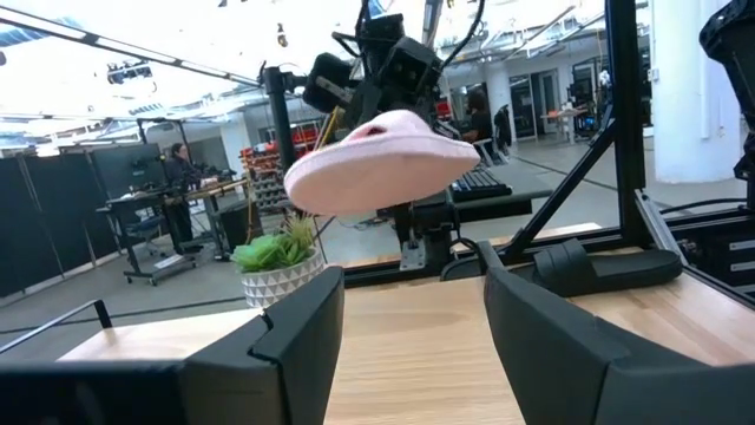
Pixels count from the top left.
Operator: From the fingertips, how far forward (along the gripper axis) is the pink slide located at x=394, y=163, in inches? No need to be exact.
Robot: 7 inches
